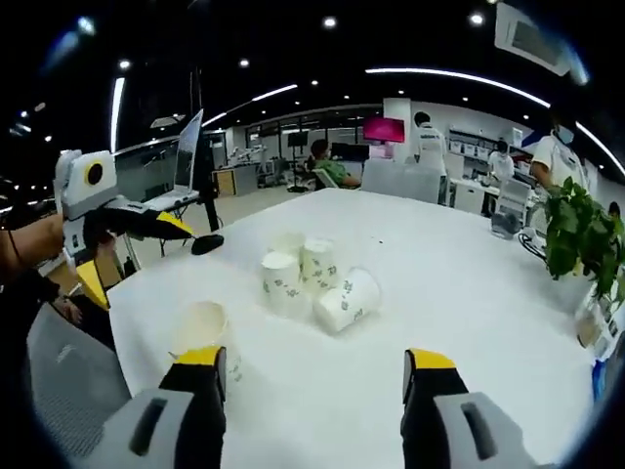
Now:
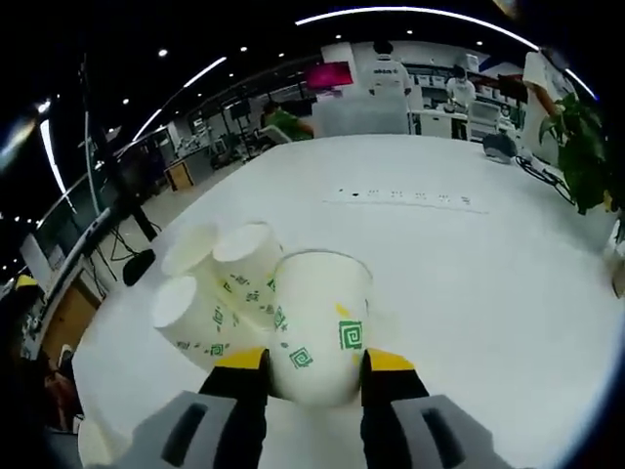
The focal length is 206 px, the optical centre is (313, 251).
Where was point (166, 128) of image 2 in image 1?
[224, 132]
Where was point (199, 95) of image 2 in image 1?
[263, 112]
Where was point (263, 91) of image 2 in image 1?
[321, 126]
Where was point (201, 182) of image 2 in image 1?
[244, 195]
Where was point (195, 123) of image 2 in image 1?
[252, 137]
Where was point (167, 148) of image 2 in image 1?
[219, 151]
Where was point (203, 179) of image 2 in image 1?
[246, 193]
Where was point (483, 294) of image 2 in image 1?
[444, 310]
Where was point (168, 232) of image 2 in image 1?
[235, 228]
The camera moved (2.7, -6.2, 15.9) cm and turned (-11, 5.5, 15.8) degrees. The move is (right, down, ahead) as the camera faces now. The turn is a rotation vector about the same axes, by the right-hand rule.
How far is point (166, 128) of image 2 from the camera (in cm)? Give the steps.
In image 1: (224, 132)
Lens distortion: too large to triangulate
Depth by eye ≈ 384.5 cm
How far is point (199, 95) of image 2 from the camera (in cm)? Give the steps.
In image 1: (263, 112)
Lens distortion: too large to triangulate
Depth by eye ≈ 356.1 cm
